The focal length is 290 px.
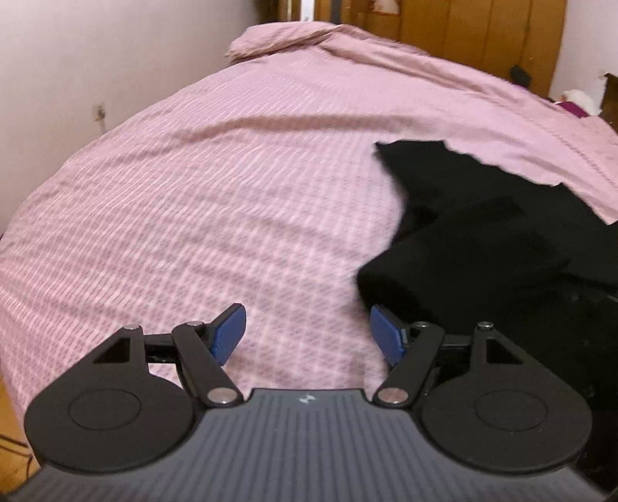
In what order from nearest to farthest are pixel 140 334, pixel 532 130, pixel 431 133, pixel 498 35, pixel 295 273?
1. pixel 140 334
2. pixel 295 273
3. pixel 431 133
4. pixel 532 130
5. pixel 498 35

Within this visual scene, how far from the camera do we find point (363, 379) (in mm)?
168

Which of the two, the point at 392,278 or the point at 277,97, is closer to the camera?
the point at 392,278

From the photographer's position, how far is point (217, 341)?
106 mm

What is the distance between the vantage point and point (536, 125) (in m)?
0.638

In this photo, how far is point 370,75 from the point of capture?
70.3cm

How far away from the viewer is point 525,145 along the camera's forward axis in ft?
1.504

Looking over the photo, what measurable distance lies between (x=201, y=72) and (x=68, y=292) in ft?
7.490

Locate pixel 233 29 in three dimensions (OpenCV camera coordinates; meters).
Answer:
(-0.674, -1.932, 2.045)

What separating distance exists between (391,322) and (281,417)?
0.257ft

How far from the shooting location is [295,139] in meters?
0.381

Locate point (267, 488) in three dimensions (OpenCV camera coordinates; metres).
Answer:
(-0.007, 0.041, 0.035)

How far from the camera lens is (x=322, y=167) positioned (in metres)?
0.330

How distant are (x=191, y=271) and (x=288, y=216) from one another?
3.96 inches

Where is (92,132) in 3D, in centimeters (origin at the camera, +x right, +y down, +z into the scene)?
(-116.5, -59.2, 116.0)

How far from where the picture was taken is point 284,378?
168mm

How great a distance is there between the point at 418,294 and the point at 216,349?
0.128 meters

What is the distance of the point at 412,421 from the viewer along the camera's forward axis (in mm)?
51

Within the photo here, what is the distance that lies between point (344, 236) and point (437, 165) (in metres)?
0.198

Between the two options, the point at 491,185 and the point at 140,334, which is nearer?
the point at 140,334

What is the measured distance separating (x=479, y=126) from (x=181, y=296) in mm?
572

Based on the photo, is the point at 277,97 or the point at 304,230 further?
the point at 277,97

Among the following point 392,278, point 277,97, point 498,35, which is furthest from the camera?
point 498,35
